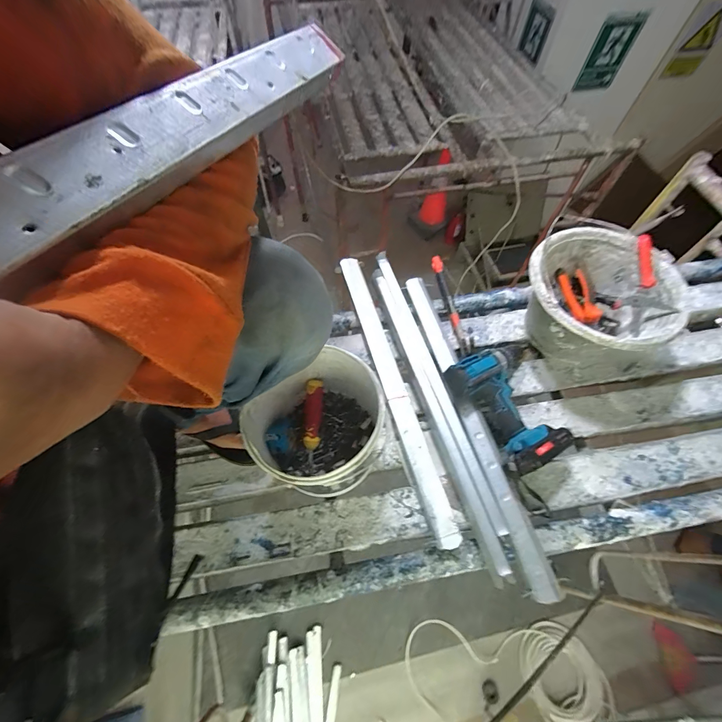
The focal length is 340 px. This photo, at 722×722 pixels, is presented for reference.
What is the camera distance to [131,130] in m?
0.172

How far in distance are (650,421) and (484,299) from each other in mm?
374

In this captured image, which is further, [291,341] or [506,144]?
[506,144]

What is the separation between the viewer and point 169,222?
0.180m

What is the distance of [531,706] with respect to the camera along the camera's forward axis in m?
1.633

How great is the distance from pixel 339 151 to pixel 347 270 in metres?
0.809

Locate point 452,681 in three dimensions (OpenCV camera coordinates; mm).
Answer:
(462, 1628, 1711)

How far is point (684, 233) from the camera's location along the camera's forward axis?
1021 millimetres

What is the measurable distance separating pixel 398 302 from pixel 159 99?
54.4 cm

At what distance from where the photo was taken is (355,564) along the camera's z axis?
0.508 metres

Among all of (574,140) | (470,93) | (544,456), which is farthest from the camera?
(470,93)

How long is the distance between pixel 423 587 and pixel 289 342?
2.421m

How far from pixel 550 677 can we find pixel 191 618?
84.06 inches

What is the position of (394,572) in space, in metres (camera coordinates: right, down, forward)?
(0.051, 0.314, 0.501)

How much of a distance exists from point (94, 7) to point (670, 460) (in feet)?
2.793

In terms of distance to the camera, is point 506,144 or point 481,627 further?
point 481,627

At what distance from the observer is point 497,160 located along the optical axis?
1.254 m

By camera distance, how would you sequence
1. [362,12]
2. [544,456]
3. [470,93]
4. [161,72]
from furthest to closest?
[362,12]
[470,93]
[544,456]
[161,72]

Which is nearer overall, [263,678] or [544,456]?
[544,456]

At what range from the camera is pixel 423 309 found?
0.719 m

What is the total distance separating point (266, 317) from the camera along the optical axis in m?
0.239

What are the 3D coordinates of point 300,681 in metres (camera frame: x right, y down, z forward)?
(-0.312, 1.650, 1.733)

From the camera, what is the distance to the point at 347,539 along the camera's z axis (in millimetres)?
521
